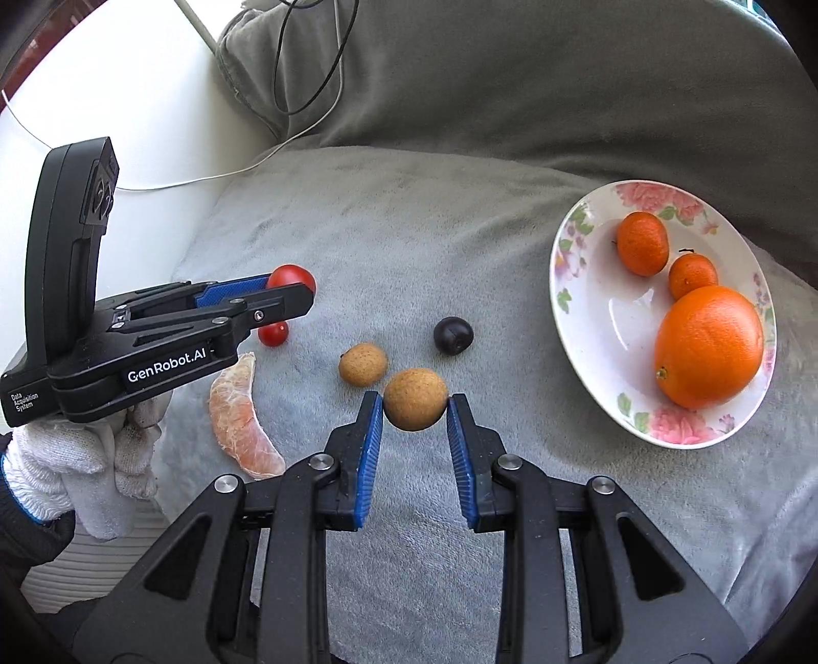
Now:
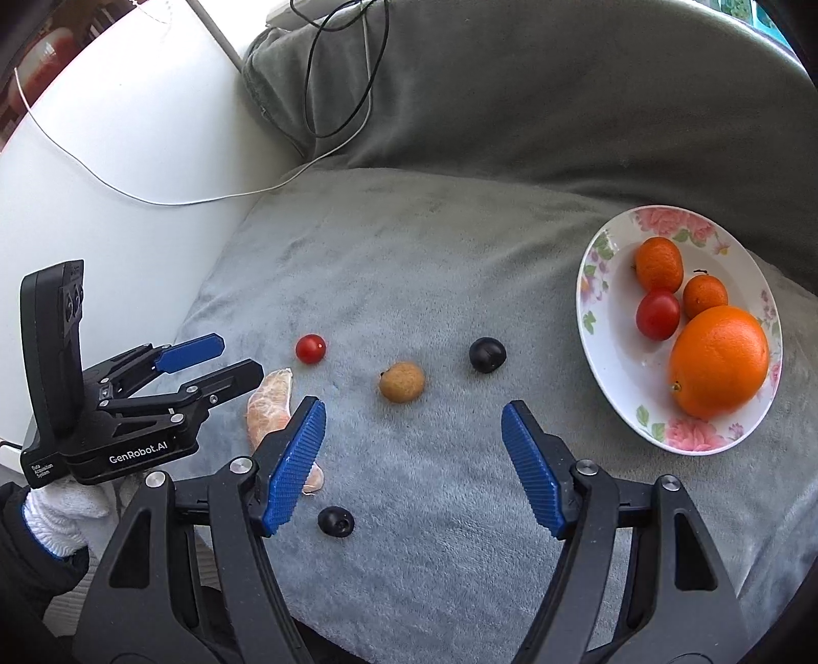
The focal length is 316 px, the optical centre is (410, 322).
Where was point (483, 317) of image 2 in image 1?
[450, 296]
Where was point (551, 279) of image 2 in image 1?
[524, 256]
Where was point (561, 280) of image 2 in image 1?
[535, 257]
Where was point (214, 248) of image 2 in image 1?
[187, 232]
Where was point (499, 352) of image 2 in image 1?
[466, 333]
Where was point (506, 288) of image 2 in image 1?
[475, 265]
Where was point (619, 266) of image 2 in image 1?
[599, 241]
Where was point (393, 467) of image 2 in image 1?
hidden
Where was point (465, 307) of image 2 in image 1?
[431, 285]
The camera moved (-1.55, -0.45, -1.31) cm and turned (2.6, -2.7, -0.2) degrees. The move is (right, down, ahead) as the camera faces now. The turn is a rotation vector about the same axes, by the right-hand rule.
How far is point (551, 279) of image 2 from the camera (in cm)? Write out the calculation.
In image 1: (524, 256)
Lens distortion: too large to triangulate
Depth: about 21.2 cm
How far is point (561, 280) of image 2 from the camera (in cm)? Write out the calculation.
In image 1: (535, 257)
Lens distortion: too large to triangulate
Depth: about 20.9 cm
